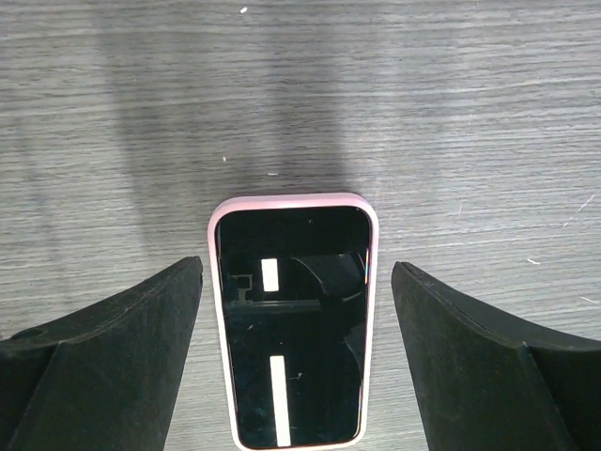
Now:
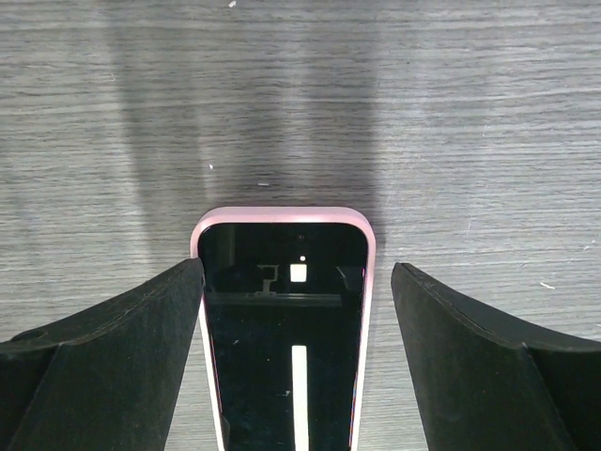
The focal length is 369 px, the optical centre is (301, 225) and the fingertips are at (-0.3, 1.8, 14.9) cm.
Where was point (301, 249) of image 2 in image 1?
[311, 233]
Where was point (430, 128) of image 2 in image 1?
[422, 118]
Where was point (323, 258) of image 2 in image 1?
[330, 241]
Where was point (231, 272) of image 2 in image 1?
[244, 258]
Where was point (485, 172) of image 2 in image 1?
[472, 157]
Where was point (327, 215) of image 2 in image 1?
[333, 200]
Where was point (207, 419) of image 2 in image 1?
[220, 410]
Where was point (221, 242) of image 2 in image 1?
[235, 230]
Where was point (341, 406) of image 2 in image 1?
[351, 385]
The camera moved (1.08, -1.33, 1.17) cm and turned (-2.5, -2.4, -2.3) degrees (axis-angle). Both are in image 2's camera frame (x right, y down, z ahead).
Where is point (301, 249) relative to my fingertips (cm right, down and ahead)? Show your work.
Same point in image 1: (311, 233)
Lens distortion: small
Corrected for the turn = (311, 233) rotated by (2.5, 2.4, 2.3) degrees = (326, 218)
Parallax in y = 218 - 249 = -31 px
Pixels from centre = 218 - 225 = -7 px
Depth = (focal length * move down - pixels from centre * move ahead) / parallax = (369 * (-1.33) - (-7) * 1.17) / (-31) = (-490.77 - (-8.19)) / (-31) = -482.58 / (-31) = 15.6 cm
Right of the camera = (x - centre x) * depth / focal length = (301 - 301) * 15.6 / 369 = 0.0 cm
Down from the camera = (y - centre y) * depth / focal length = (249 - 225) * 15.6 / 369 = 1.0 cm
Offset = (right, down, depth) - fingertips = (0.0, 1.0, 15.6) - (-0.3, 1.8, 14.9) = (0.3, -0.8, 0.7) cm
Between the fingers? maybe
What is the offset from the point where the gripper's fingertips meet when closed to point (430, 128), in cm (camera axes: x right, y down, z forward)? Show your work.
Same point in image 1: (422, 118)
Lens distortion: small
Corrected for the turn = (422, 118) rotated by (2.5, 2.4, 2.3) degrees = (446, 104)
Parallax in y = 104 - 128 = -24 px
Pixels from centre = 104 - 225 = -121 px
Depth = (focal length * move down - pixels from centre * move ahead) / parallax = (369 * (-1.33) - (-121) * 1.17) / (-24) = (-490.77 - (-141.57)) / (-24) = -349.2 / (-24) = 14.5 cm
Right of the camera = (x - centre x) * depth / focal length = (430 - 301) * 14.5 / 369 = 5.1 cm
Down from the camera = (y - centre y) * depth / focal length = (128 - 225) * 14.5 / 369 = -3.8 cm
Offset = (right, down, depth) - fingertips = (5.1, -3.8, 14.5) - (-0.3, 1.8, 14.9) = (5.4, -5.6, -0.4) cm
Between the fingers? no
